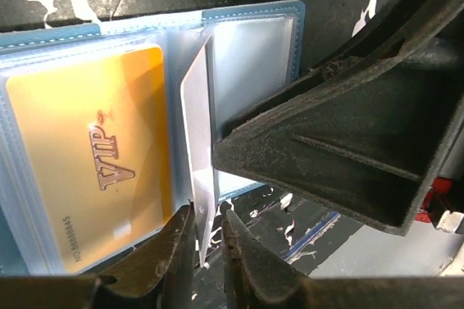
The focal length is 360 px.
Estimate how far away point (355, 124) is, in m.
0.13
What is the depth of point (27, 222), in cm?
13.2
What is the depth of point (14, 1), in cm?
10.7
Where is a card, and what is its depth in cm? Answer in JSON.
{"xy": [87, 104], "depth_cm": 12.2}
